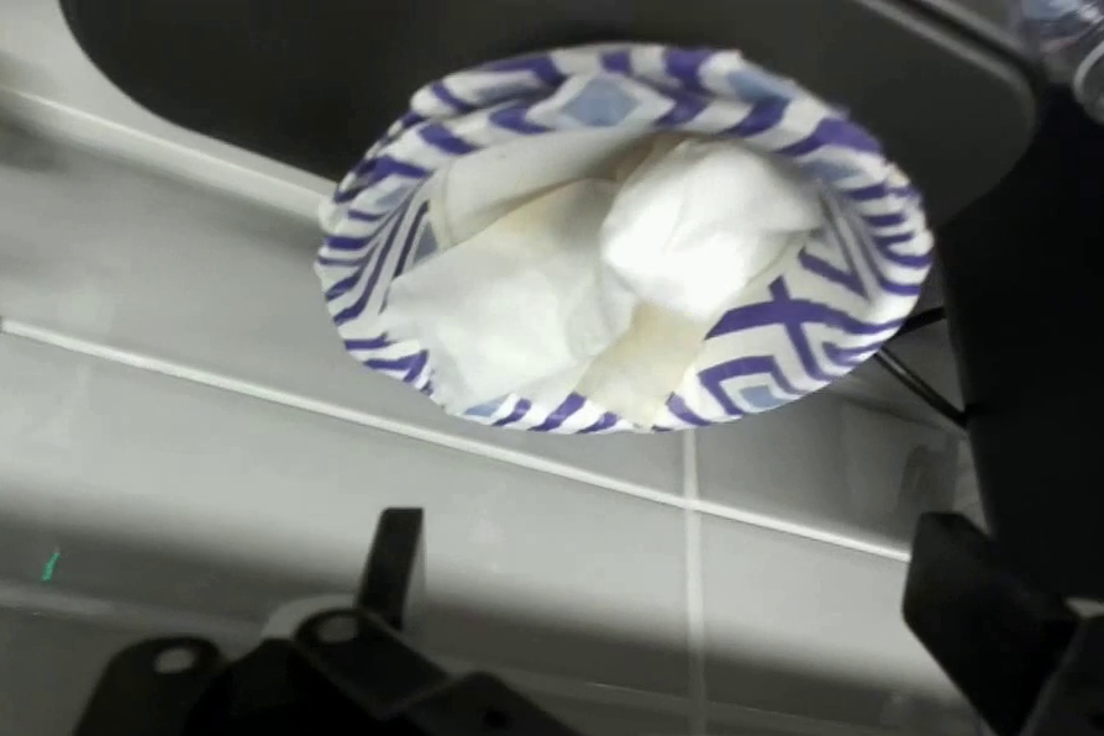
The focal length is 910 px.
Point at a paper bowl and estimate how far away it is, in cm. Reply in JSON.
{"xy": [788, 321], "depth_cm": 26.1}
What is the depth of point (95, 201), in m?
0.396
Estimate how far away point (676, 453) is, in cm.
49.4
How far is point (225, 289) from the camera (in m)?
0.407
